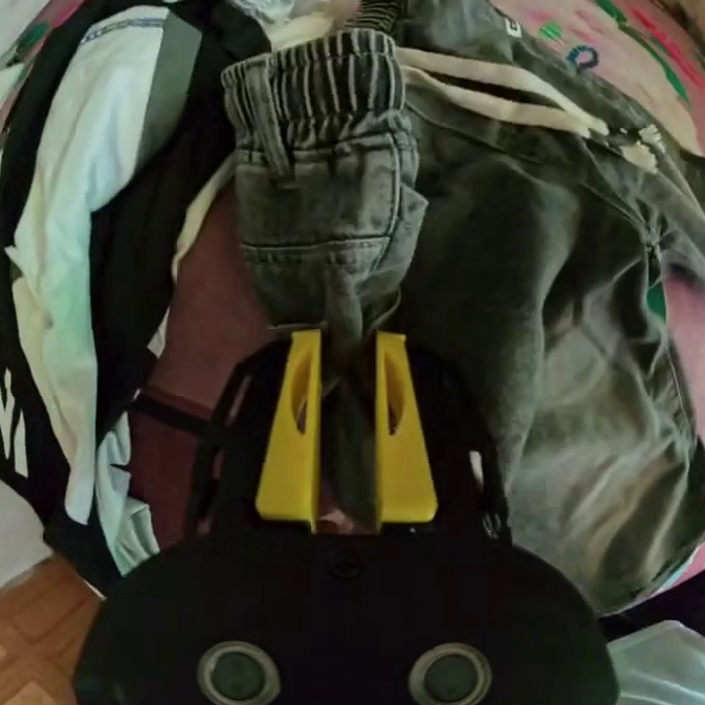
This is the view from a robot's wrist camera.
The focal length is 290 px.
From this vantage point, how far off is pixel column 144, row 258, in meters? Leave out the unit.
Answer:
0.16
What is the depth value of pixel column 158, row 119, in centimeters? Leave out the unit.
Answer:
14
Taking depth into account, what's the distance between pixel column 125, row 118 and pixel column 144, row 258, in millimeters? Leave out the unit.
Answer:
106
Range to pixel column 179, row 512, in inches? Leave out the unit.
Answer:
8
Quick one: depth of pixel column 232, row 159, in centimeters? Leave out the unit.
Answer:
18
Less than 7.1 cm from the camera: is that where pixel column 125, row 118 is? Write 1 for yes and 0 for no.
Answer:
0
